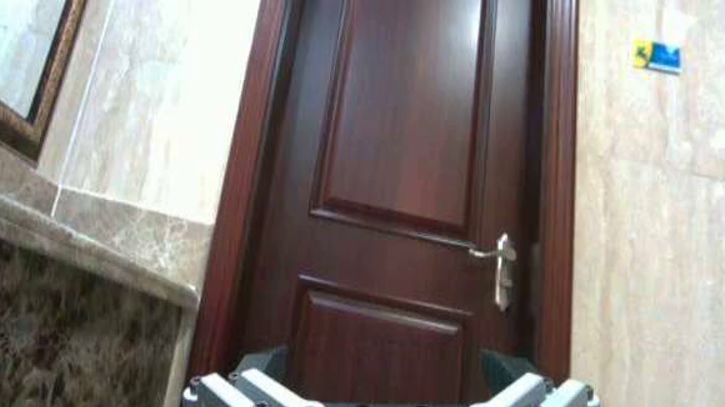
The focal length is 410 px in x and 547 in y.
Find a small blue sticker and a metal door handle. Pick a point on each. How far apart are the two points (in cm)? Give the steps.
Small blue sticker: at (650, 54), depth ≈ 108.6 cm
Metal door handle: at (503, 254), depth ≈ 105.1 cm
Difference in the image plane ≈ 57.6 cm
Depth difference = 108.6 - 105.1 = 3.5 cm
Straight-line distance = sqrt(difference in the image plane^2 + depth difference^2) = sqrt(57.6^2 + 3.5^2) = 57.7 cm
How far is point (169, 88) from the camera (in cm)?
102.9
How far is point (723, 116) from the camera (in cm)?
105.6
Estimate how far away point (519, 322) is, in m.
1.014
